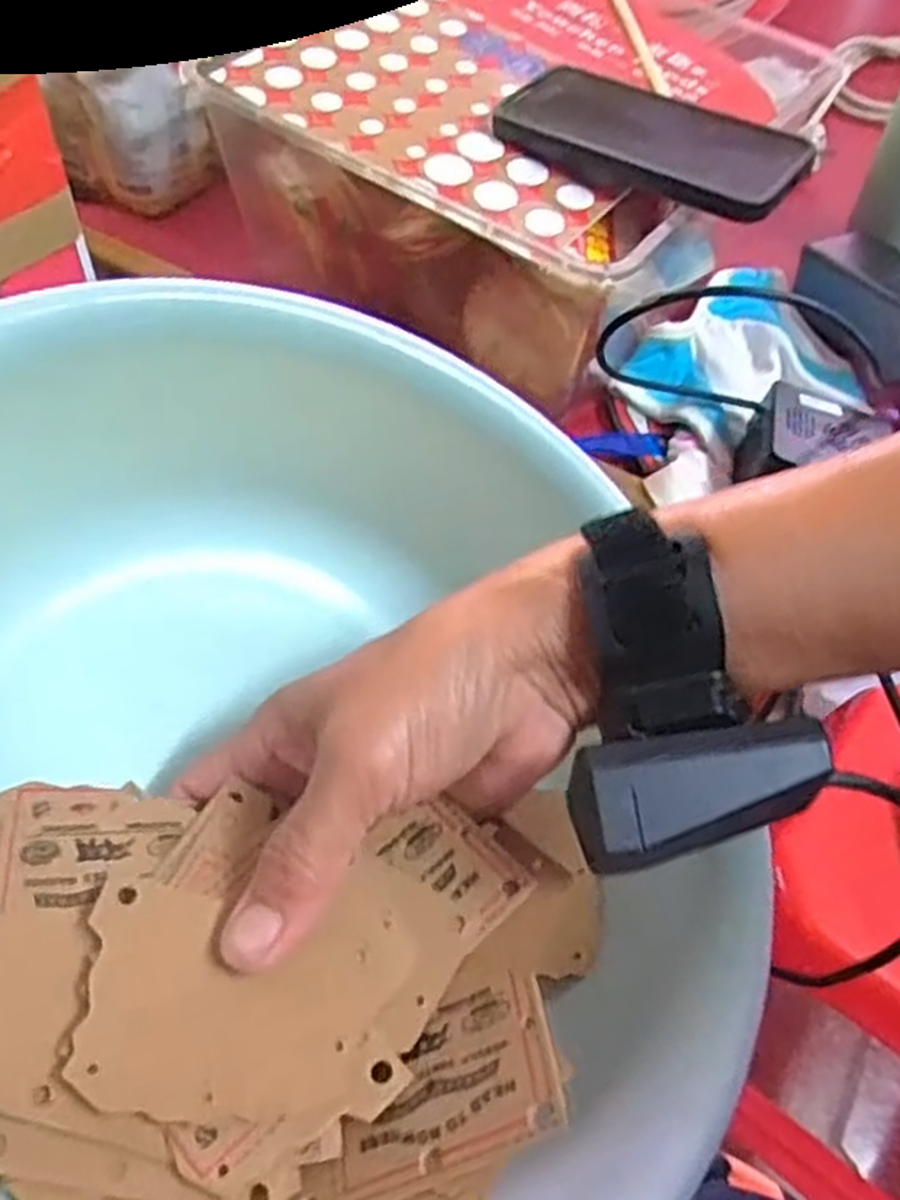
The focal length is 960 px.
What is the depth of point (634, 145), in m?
0.524
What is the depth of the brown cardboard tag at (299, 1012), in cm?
26.1
